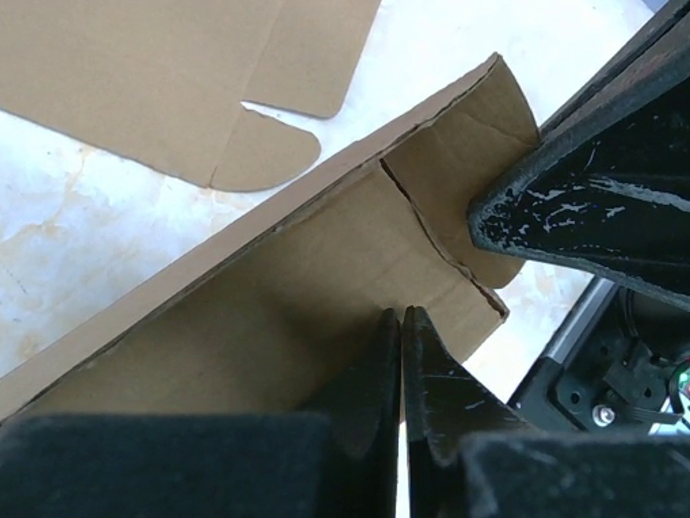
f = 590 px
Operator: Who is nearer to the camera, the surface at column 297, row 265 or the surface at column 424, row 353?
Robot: The surface at column 424, row 353 is closest.
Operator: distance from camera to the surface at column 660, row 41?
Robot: About 3.7 inches from the camera.
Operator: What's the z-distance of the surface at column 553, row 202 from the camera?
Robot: It's roughly 4.7 inches from the lens.
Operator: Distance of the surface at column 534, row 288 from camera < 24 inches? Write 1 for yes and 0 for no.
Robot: 1
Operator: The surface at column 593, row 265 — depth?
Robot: About 4.9 inches.
